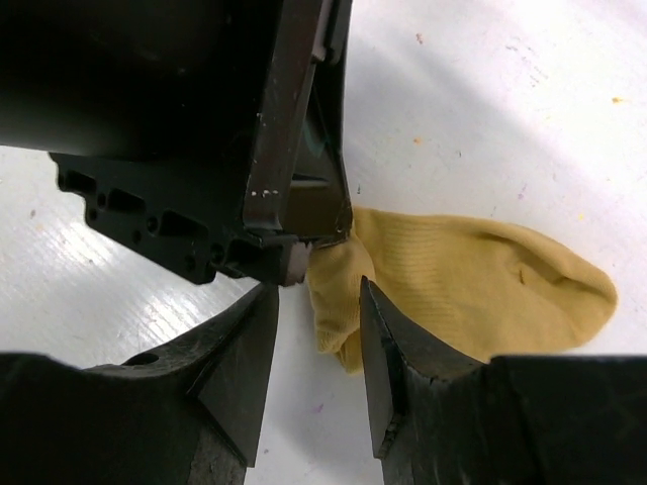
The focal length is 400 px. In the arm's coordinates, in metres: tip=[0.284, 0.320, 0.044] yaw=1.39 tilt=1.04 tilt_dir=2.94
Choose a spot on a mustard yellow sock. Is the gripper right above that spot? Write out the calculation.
Mustard yellow sock: at (492, 287)
Spot straight below the gripper: (317, 289)
Offset right in the image ≈ 0.078 m
Offset up in the image ≈ 0.002 m
Image right, in the arm's axes = (cos(yaw), sin(yaw)) = (cos(1.39), sin(1.39)) = (0.180, 0.984)
Image up, in the arm's axes = (-sin(yaw), cos(yaw)) = (-0.984, 0.180)
Move = offset right · image right + offset up · image up = 0.078 · (0.180, 0.984) + 0.002 · (-0.984, 0.180) = (0.012, 0.077) m
Goal = tip + move = (0.284, 0.320) + (0.012, 0.077) = (0.296, 0.397) m
Length of the move = √(0.012² + 0.077²) = 0.078 m
Lined up (within 0.02 m)? 0.078 ≥ 0.02, so no
